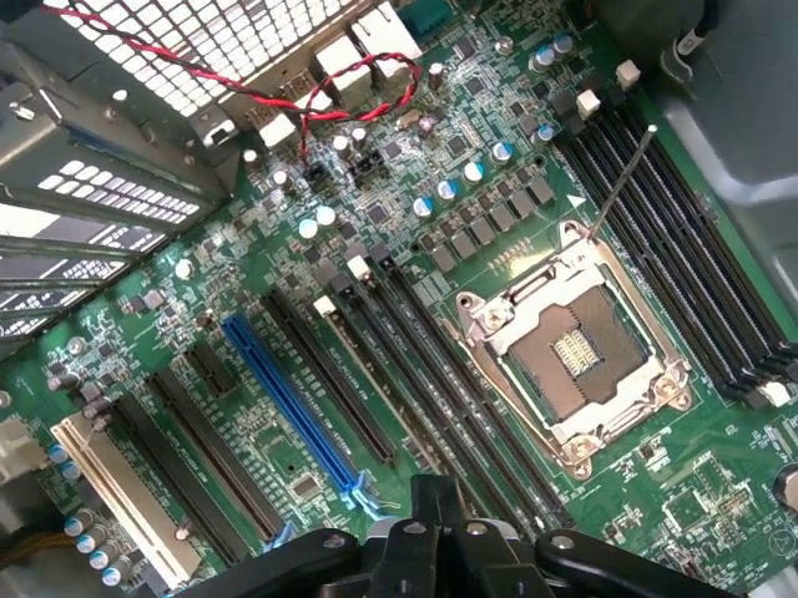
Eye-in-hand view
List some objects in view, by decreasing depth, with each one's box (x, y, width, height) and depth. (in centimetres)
1. black expansion slot: [557, 102, 241, 304]; 21.8 cm
2. black RAM slot: [334, 275, 190, 254]; 21.7 cm
3. green computer motherboard: [0, 0, 798, 592]; 21.6 cm
4. black expansion slot: [112, 395, 139, 172]; 21.6 cm
5. black RAM slot: [579, 125, 173, 246]; 21.6 cm
6. black RAM slot: [559, 141, 175, 244]; 21.4 cm
7. black expansion slot: [261, 289, 134, 174]; 21.1 cm
8. silver capacitor: [47, 373, 34, 18]; 21.0 cm
9. black expansion slot: [185, 340, 52, 57]; 20.8 cm
10. black expansion slot: [146, 368, 138, 173]; 20.7 cm
11. blue PCIe slot: [222, 314, 137, 182]; 20.7 cm
12. white PCI slot: [51, 414, 150, 174]; 20.5 cm
13. silver capacitor: [272, 169, 22, 23]; 20.2 cm
14. silver capacitor: [350, 127, 18, 24]; 20.2 cm
15. silver capacitor: [333, 135, 20, 26]; 20.2 cm
16. silver capacitor: [428, 62, 17, 29]; 20.2 cm

